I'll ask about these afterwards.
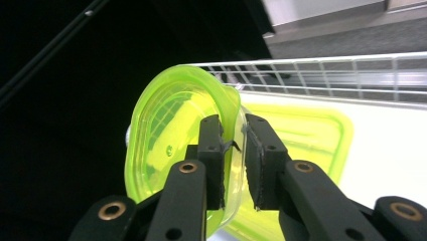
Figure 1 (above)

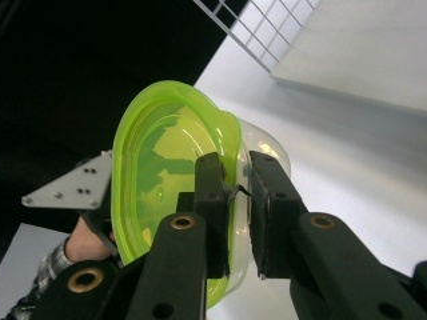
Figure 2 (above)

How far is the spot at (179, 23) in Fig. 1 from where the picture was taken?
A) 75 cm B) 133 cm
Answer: B
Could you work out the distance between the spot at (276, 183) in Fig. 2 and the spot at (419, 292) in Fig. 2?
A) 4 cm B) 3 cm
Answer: A
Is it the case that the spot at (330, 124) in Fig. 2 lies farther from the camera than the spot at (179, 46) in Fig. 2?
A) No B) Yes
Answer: A
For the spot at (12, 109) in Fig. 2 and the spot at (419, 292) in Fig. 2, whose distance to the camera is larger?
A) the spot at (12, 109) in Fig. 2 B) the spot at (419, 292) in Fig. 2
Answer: A
